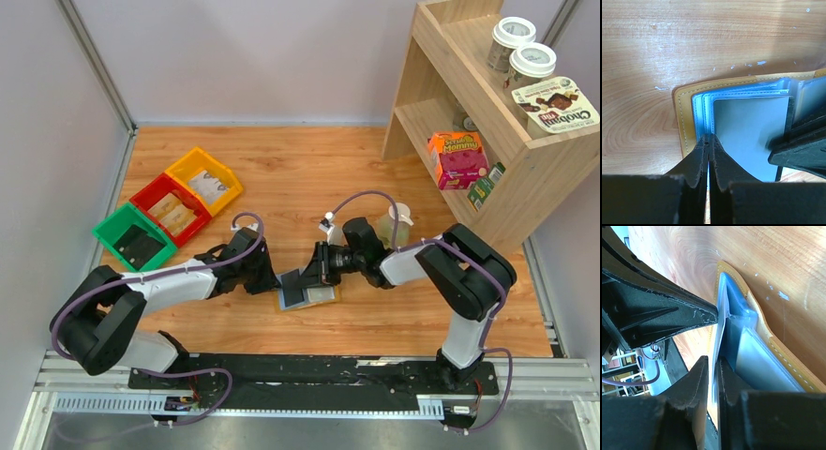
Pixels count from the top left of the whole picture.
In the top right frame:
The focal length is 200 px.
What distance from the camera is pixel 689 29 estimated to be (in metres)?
0.116

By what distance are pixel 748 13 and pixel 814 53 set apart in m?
0.085

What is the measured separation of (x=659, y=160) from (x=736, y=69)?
8.6cm

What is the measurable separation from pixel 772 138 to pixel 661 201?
138 millimetres

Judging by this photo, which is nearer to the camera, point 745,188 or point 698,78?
point 745,188

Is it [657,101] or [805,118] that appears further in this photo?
[805,118]

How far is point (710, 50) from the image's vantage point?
128 millimetres

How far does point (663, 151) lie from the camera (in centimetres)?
14.3

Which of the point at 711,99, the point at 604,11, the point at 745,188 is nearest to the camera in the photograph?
the point at 745,188

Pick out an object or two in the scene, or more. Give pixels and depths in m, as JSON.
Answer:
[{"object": "pale blue-grey credit card", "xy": [746, 135], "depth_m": 0.152}, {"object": "mustard-yellow card holder", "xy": [683, 117], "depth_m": 0.137}]

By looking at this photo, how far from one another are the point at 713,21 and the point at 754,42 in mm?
36

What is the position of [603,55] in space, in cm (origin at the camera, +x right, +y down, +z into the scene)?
(-5.5, -2.8, 10.0)

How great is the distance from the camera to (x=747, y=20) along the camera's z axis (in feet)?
0.436

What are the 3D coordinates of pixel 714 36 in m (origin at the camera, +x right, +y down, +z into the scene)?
(0.000, -0.047, 0.126)

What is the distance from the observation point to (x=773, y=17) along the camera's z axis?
0.466ft

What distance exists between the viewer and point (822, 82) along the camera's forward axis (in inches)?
5.91

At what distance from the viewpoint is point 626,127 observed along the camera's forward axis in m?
0.122

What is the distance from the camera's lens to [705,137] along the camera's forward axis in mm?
134
